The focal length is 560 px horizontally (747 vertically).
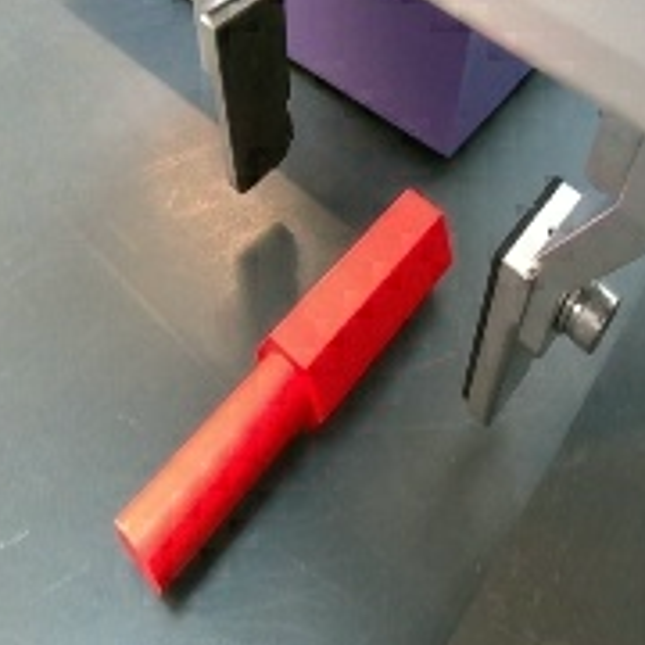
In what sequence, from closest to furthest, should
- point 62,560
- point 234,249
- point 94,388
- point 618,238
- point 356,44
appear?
point 618,238
point 62,560
point 94,388
point 234,249
point 356,44

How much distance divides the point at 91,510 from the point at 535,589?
97mm

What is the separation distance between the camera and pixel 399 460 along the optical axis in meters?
0.136

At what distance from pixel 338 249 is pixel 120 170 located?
0.255 ft

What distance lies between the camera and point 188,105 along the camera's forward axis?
0.210 meters

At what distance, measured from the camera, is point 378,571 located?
12.2 cm

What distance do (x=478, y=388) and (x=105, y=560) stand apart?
3.57 inches

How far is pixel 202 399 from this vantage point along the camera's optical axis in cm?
14.4

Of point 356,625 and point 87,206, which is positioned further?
point 87,206

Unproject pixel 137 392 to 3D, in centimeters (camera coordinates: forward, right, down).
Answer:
(14.5, -4.8, 1.4)

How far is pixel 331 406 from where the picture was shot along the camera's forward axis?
131 mm

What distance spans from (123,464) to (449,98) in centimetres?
12.5

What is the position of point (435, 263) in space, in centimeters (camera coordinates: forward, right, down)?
(15.2, 3.1, -1.2)

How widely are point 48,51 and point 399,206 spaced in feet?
0.522

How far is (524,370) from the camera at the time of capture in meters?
0.135

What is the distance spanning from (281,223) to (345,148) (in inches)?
1.44

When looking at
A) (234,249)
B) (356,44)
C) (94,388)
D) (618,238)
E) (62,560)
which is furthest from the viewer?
(356,44)

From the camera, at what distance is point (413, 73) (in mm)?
182

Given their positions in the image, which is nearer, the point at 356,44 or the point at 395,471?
the point at 395,471

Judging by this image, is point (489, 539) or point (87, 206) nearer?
point (489, 539)

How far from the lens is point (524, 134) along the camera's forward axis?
0.671ft

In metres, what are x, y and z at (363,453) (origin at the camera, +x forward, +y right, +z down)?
(0.137, 0.010, 0.024)

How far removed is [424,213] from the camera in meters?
0.152
